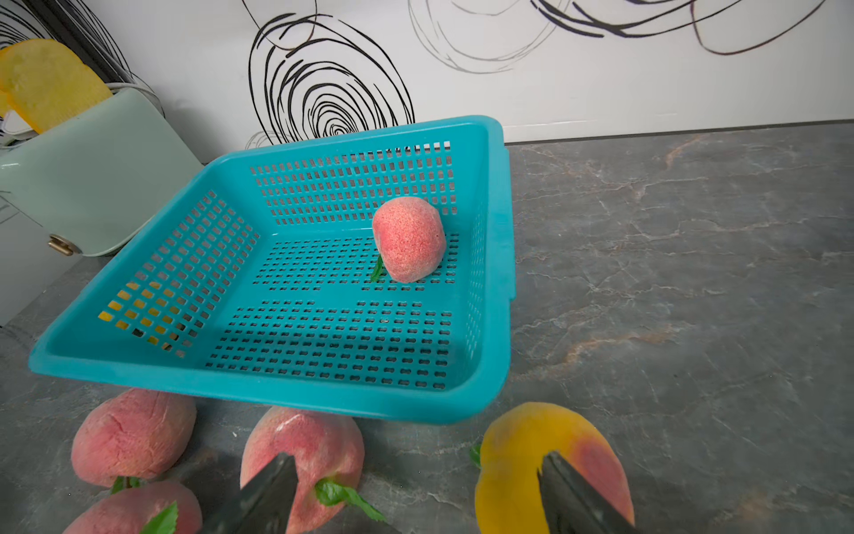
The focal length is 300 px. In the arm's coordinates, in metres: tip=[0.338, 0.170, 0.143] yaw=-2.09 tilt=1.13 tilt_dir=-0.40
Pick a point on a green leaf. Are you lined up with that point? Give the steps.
Green leaf: at (333, 494)
Spot straight below the gripper: (470, 477)
Error right in the picture ~ -0.079 m
Error up in the picture ~ -0.009 m
Picture right, in the arm's axes = (cos(yaw), sin(yaw)) = (cos(-2.09), sin(-2.09)) = (-0.496, -0.868)
Picture up, in the arm's axes = (-sin(yaw), cos(yaw)) = (0.868, -0.496)
Move = error right * picture right + error up * picture up = -0.079 * (-0.496, -0.868) + (-0.009) * (0.868, -0.496) = (0.031, 0.073) m
Target = tip + move = (0.338, 0.170) + (0.031, 0.073) = (0.369, 0.243) m
Distance to move = sqrt(0.031**2 + 0.073**2) = 0.079 m
Lined up (within 0.02 m)? 0.079 >= 0.02, so no
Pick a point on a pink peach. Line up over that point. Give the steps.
Pink peach: at (407, 223)
Spot straight below the gripper: (470, 477)
Error right in the picture ~ -0.032 m
Error up in the picture ~ 0.174 m
Picture right, in the arm's axes = (cos(yaw), sin(yaw)) = (cos(-2.09), sin(-2.09)) = (-0.496, -0.868)
Picture up, in the arm's axes = (-sin(yaw), cos(yaw)) = (0.868, -0.496)
Move = error right * picture right + error up * picture up = -0.032 * (-0.496, -0.868) + 0.174 * (0.868, -0.496) = (0.167, -0.059) m
Target = tip + move = (0.338, 0.170) + (0.167, -0.059) = (0.505, 0.111) m
Distance to move = sqrt(0.167**2 + (-0.059)**2) = 0.177 m
Lined up already (within 0.02 m)? 0.177 >= 0.02, so no
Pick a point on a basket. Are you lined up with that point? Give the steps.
Basket: at (238, 306)
Spot straight below the gripper: (470, 477)
Error right in the picture ~ -0.254 m
Error up in the picture ~ 0.159 m
Picture right, in the arm's axes = (cos(yaw), sin(yaw)) = (cos(-2.09), sin(-2.09)) = (-0.496, -0.868)
Picture up, in the arm's axes = (-sin(yaw), cos(yaw)) = (0.868, -0.496)
Move = error right * picture right + error up * picture up = -0.254 * (-0.496, -0.868) + 0.159 * (0.868, -0.496) = (0.264, 0.142) m
Target = tip + move = (0.338, 0.170) + (0.264, 0.142) = (0.602, 0.312) m
Distance to move = sqrt(0.264**2 + 0.142**2) = 0.300 m
Lined up (within 0.02 m)? 0.300 >= 0.02, so no
